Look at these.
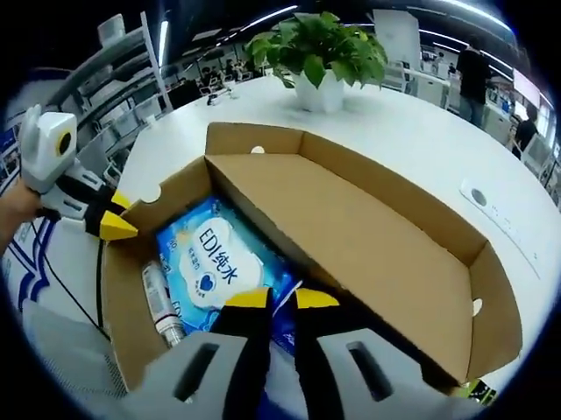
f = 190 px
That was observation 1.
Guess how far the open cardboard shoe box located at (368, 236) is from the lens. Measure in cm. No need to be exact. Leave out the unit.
12

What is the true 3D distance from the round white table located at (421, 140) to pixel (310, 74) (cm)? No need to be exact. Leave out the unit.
28

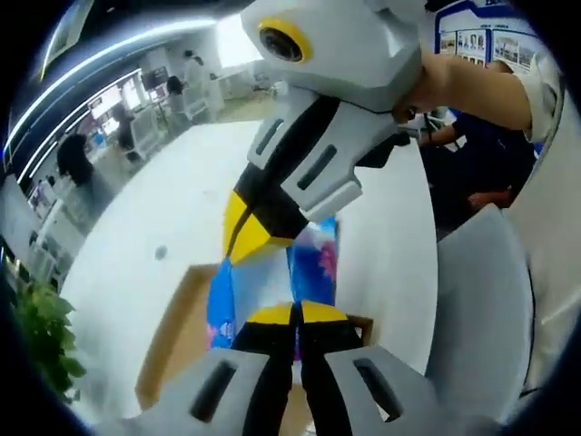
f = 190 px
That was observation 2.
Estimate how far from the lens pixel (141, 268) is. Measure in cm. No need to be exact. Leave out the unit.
35

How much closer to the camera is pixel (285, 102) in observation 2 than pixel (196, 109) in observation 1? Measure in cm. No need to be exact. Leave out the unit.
74

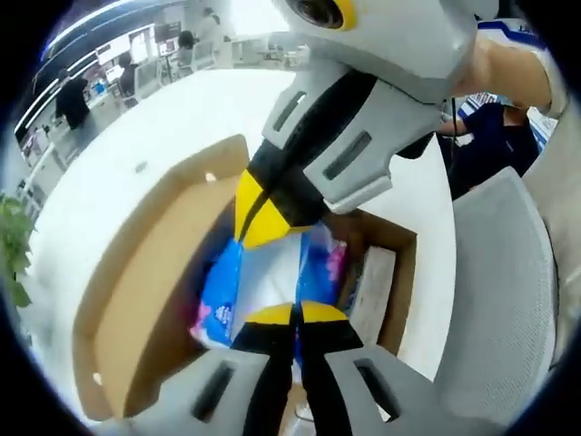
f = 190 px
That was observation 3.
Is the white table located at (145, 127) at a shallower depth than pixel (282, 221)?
No

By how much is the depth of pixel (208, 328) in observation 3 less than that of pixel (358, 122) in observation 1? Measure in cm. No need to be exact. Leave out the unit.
28

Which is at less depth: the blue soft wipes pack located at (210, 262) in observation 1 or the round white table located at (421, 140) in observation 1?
blue soft wipes pack

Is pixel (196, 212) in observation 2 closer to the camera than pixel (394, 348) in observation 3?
No

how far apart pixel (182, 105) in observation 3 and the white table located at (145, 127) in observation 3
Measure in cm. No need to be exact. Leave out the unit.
14

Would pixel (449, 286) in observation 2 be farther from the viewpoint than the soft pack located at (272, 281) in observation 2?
Yes

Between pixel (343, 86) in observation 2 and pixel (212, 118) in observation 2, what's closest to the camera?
pixel (343, 86) in observation 2

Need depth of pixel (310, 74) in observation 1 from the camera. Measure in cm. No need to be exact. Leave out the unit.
31

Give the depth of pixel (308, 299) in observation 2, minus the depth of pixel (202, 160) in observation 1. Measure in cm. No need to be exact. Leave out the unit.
-7

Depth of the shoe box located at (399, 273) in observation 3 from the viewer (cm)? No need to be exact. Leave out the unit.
14

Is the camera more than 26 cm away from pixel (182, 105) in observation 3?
Yes

